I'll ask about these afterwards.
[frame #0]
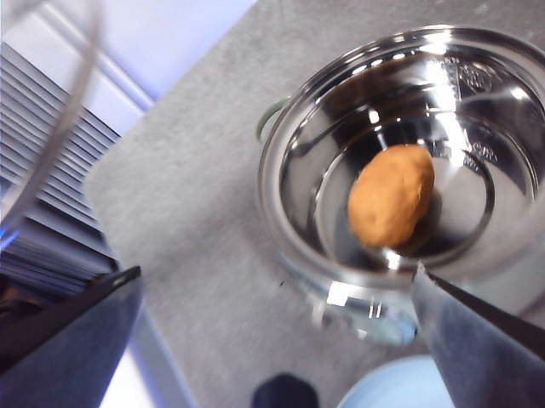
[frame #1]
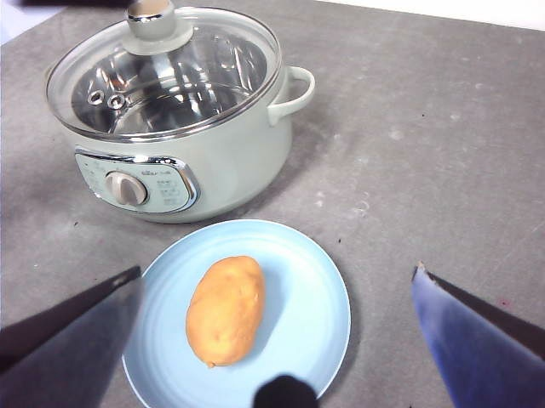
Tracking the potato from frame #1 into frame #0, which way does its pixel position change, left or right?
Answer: right
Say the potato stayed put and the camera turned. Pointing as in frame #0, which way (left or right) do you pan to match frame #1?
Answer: right
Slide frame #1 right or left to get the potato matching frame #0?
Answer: right
